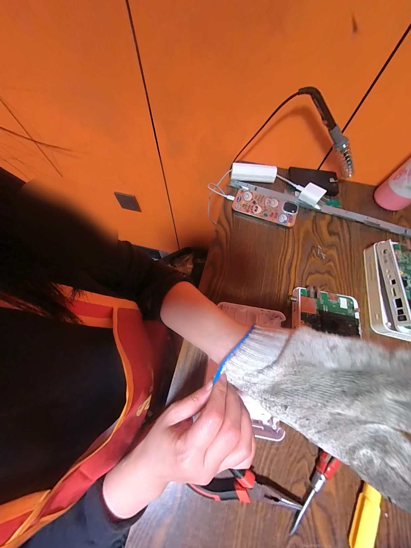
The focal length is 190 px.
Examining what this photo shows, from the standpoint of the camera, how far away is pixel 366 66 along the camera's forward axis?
0.402m

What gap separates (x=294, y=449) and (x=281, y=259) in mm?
310

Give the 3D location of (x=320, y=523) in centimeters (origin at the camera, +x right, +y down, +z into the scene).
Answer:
(14.8, 32.2, 24.0)

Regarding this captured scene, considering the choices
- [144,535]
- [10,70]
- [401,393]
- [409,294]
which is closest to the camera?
[401,393]

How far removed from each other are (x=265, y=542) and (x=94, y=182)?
0.972 meters

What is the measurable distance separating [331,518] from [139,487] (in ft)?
0.851

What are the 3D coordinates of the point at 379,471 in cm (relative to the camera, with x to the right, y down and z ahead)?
(13.4, 15.2, 14.3)

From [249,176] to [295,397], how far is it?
438mm

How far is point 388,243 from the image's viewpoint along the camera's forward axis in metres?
0.349

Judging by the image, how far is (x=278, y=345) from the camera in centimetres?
17.0

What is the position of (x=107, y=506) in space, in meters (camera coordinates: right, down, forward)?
(-0.094, 0.224, 0.179)

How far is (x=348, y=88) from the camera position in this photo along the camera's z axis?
459 millimetres

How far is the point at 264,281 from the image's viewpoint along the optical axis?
37.6 cm

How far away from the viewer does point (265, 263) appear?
1.277 feet

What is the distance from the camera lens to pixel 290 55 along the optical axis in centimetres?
35.7

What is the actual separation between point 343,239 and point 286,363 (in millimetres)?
371

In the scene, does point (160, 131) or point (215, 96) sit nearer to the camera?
point (215, 96)

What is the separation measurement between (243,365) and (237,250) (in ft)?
0.875

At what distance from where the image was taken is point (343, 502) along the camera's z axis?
0.808 ft

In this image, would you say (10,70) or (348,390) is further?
(10,70)

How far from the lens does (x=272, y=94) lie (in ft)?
1.544

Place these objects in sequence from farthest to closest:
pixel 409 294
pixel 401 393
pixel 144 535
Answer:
pixel 409 294 > pixel 144 535 > pixel 401 393
